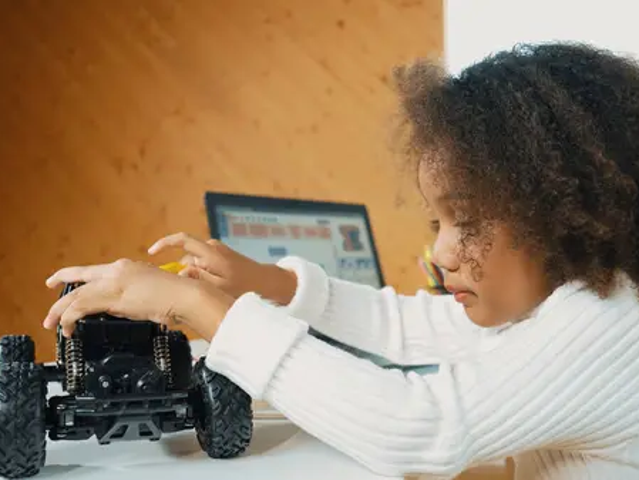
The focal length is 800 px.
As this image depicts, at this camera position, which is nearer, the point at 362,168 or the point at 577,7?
the point at 577,7

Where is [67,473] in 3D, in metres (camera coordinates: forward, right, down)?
(0.59, -0.19, 0.17)

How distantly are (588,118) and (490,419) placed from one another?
27 cm

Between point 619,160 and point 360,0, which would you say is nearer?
point 619,160

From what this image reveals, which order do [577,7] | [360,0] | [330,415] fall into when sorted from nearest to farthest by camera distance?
[330,415] < [577,7] < [360,0]

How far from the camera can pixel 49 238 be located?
312 centimetres

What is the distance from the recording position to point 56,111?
311cm

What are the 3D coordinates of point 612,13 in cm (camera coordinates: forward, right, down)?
(188, 68, -52)

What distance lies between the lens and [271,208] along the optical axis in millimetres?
1371

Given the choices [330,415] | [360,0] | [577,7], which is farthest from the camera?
[360,0]

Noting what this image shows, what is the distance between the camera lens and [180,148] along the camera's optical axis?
298 centimetres

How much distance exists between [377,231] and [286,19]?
83 centimetres

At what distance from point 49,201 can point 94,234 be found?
24 cm

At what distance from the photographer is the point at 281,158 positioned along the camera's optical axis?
112 inches

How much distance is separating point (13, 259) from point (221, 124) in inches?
39.9

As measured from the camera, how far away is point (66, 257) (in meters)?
3.10

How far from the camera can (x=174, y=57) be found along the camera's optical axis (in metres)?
3.00

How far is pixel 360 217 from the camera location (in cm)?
156

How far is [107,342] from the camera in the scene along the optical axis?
0.66 meters

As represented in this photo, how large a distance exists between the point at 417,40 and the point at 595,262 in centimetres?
207

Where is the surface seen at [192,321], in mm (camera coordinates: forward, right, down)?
(653, -103, 66)

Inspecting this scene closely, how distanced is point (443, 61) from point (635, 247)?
30 cm

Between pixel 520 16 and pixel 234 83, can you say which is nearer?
pixel 520 16
